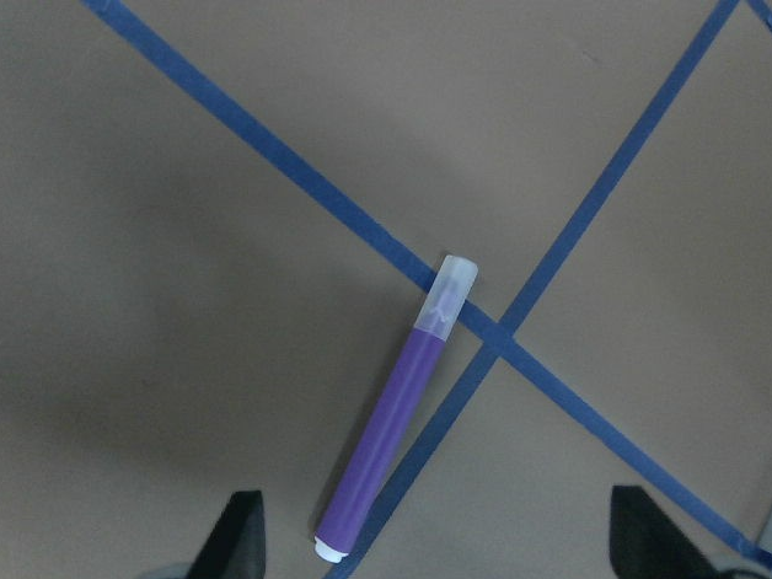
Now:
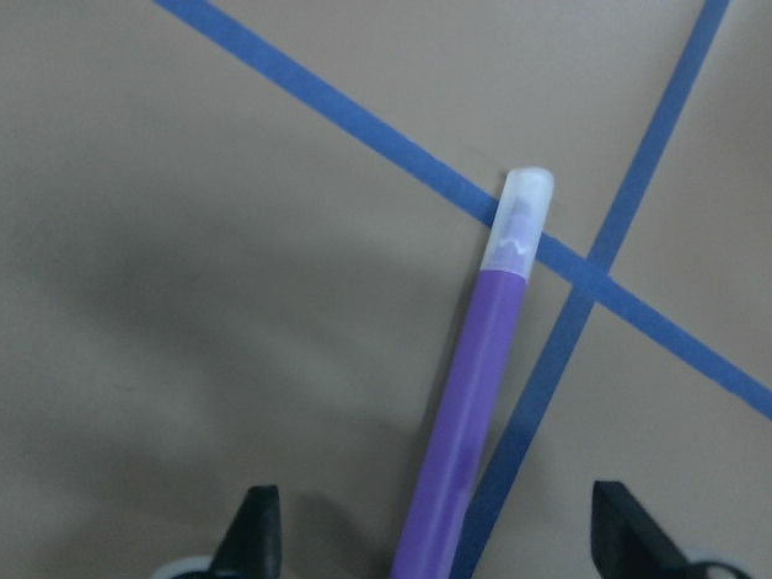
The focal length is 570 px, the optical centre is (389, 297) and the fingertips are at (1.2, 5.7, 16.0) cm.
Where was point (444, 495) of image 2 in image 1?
[360, 484]
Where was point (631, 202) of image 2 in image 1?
[540, 283]
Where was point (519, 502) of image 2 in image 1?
[417, 493]
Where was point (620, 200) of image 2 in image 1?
[532, 281]
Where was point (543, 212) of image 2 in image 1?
[466, 291]
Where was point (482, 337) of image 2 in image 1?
[406, 376]
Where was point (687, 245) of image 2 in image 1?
[580, 319]
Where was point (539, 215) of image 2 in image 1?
[462, 293]
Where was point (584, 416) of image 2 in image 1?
[475, 438]
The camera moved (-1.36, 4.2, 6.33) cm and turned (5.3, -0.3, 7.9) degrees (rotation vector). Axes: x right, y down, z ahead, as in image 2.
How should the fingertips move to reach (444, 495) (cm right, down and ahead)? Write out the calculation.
Same point in image 1: (360, 484)
Lens distortion: small
Without the rotation = (360, 484) rotated by (-5.3, 0.3, -7.9) degrees = (393, 546)
Shift in x = 393 - 444 = -51 px
Pixels from centre = 393 - 389 = 4 px
Depth = (focal length × move right - pixels from centre × move ahead) / shift = (570 × (-1.36) - 4 × 6.33) / (-51) = (-775.2 - 25.32) / (-51) = -800.52 / (-51) = 15.7 cm
Right of the camera = (x - centre x) × depth / focal length = (444 - 389) × 15.7 / 570 = 1.5 cm
Down from the camera = (y - centre y) × depth / focal length = (495 - 297) × 15.7 / 570 = 5.5 cm
From the fingertips = (right, down, depth) - fingertips = (1.5, 5.5, 15.7) - (1.2, 5.7, 16.0) = (0.3, -0.2, -0.3) cm
Is that point where the fingertips would close? yes
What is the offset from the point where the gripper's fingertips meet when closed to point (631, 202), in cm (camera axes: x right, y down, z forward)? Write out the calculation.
Same point in image 1: (540, 283)
Lens distortion: small
Without the rotation = (540, 283) rotated by (-5.3, 0.3, -7.9) degrees = (544, 315)
Shift in y = 315 - 202 = 113 px
Pixels from centre = 315 - 297 = 18 px
Depth = (focal length × move down - pixels from centre × move ahead) / shift = (570 × 4.2 - 18 × 6.33) / 113 = (2394 - 113.94) / 113 = 2280.06 / 113 = 20.2 cm
Right of the camera = (x - centre x) × depth / focal length = (631 - 389) × 20.2 / 570 = 8.6 cm
Down from the camera = (y - centre y) × depth / focal length = (202 - 297) × 20.2 / 570 = -3.4 cm
From the fingertips = (right, down, depth) - fingertips = (8.6, -3.4, 20.2) - (1.2, 5.7, 16.0) = (7.4, -9.1, 4.2) cm
Is that point where the fingertips would close? no
